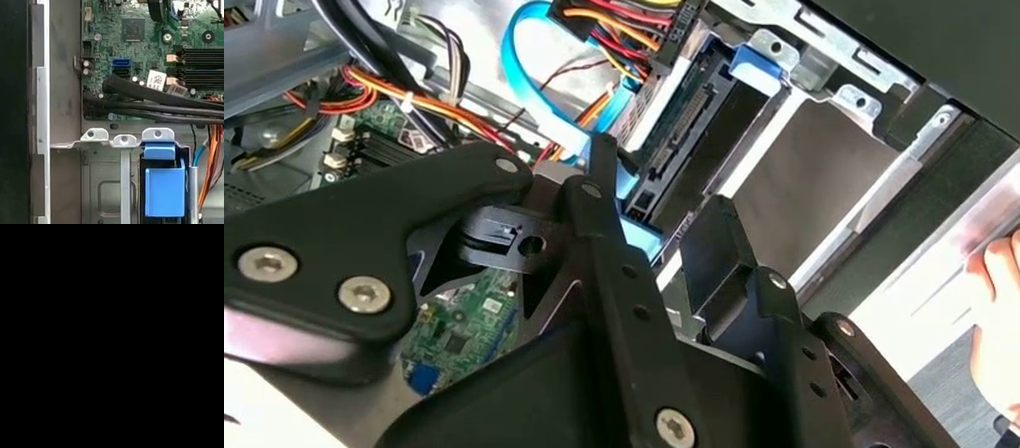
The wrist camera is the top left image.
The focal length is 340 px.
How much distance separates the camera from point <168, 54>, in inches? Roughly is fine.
Point <168, 54> lies at roughly 13 in from the camera.
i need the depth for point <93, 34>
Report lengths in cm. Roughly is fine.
From where the picture was taken, point <93, 34> is about 33 cm away.
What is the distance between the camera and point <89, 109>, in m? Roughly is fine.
The depth of point <89, 109> is 0.32 m.
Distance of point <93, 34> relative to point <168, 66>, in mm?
The distance of point <168, 66> from point <93, 34> is about 77 mm.
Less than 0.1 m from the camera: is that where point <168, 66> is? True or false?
false
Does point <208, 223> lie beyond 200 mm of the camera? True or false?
true
